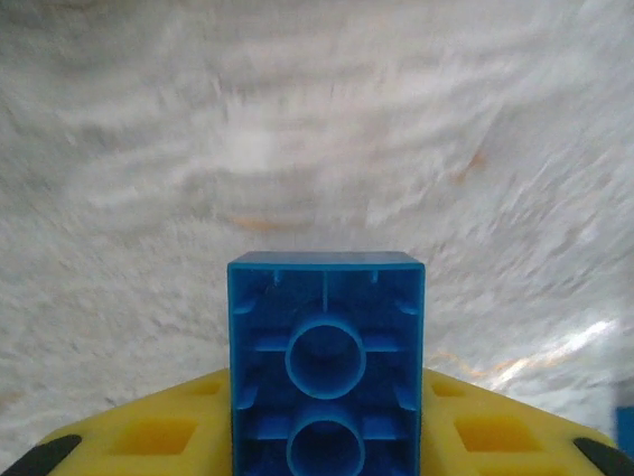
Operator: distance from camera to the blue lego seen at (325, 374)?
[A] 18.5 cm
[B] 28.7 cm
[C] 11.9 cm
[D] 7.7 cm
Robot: D
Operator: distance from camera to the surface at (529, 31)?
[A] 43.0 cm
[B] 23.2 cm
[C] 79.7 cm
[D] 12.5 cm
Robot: D
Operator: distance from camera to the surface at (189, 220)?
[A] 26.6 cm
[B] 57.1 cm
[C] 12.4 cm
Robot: C
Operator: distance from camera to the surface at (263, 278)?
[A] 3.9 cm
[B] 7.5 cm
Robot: B
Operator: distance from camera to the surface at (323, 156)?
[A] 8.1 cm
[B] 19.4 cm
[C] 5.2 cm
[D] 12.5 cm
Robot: D
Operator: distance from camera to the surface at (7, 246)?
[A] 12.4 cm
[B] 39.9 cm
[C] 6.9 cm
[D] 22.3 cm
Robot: A
